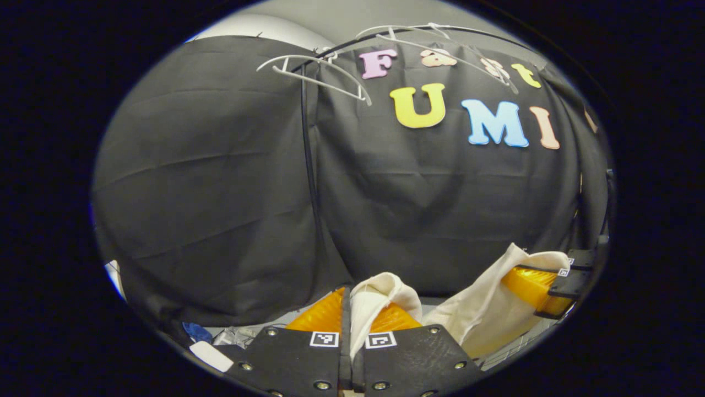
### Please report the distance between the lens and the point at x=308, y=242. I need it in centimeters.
97.3 centimeters.

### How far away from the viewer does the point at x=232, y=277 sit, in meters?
0.636 meters.

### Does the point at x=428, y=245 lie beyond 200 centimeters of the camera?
No.

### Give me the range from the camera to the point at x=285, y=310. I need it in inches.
33.5 inches.

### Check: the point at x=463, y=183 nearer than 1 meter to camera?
Yes.

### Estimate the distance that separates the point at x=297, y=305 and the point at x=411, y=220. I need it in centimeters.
93.7 centimeters.

